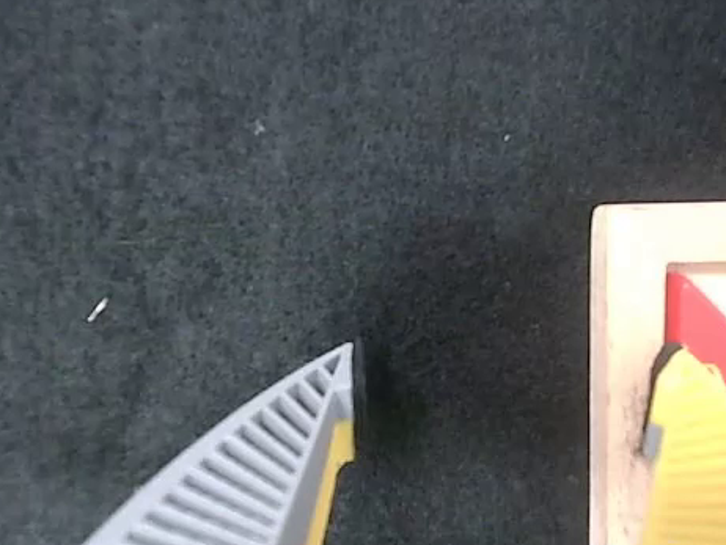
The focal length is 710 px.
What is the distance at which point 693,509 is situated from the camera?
80 millimetres

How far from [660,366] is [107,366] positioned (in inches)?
3.61

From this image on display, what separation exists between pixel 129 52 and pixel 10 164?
27 mm

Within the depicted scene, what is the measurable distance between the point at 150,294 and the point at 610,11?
3.56 inches

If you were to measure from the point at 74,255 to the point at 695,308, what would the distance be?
0.337 ft

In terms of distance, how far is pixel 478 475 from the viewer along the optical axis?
0.128 m

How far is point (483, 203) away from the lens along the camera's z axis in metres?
0.121

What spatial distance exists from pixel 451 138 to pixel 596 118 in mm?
25

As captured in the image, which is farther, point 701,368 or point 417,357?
point 417,357

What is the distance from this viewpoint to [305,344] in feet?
0.409

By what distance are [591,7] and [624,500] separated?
8.3 cm

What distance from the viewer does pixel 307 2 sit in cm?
11.6

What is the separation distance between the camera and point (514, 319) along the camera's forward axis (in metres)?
0.124

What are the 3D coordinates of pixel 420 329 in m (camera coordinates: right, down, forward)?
(0.010, 0.010, 0.124)

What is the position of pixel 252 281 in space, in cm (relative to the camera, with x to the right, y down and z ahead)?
(-1.9, 0.2, 12.3)

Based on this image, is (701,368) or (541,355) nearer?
(701,368)

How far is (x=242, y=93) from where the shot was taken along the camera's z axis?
119mm

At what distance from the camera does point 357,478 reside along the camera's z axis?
128 mm

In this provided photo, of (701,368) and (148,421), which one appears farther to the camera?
(148,421)

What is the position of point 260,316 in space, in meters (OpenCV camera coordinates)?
(-0.018, 0.008, 0.124)

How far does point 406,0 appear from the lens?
0.116 meters
